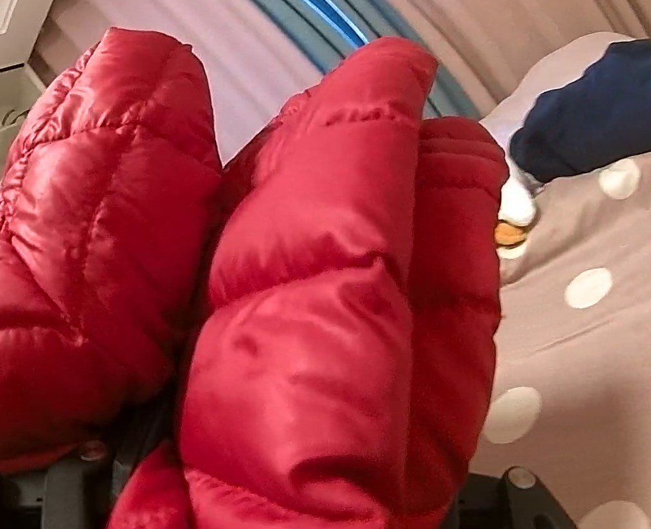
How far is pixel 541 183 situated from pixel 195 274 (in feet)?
2.015

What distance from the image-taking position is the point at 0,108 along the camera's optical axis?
4.571ft

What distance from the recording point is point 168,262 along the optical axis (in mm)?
81

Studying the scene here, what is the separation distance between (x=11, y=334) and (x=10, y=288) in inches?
0.40

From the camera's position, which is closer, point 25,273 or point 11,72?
point 25,273

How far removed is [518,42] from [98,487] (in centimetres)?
137.5

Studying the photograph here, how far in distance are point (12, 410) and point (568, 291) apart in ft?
1.746

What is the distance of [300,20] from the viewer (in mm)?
1161

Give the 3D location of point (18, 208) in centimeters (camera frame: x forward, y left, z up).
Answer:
(7.0, 7.0, 1.4)

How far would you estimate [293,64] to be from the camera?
127.6 cm

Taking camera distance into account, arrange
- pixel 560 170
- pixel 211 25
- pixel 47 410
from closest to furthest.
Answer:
1. pixel 47 410
2. pixel 560 170
3. pixel 211 25

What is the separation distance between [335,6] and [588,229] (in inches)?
42.18

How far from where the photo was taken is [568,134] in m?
0.476

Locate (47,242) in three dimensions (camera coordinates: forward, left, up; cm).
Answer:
(6.7, 5.8, 0.5)

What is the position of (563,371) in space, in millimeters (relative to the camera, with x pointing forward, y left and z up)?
(346, -254, -106)

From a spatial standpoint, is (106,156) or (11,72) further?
(11,72)

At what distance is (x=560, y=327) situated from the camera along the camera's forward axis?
40.1cm

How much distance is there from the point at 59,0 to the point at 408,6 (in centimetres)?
167.5

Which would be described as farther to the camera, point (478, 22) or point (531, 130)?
point (478, 22)

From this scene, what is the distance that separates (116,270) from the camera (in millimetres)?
72

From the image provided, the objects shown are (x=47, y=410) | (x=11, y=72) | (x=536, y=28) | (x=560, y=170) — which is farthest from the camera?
(x=11, y=72)

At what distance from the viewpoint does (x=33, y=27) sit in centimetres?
132.2

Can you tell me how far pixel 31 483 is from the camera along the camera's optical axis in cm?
5.7
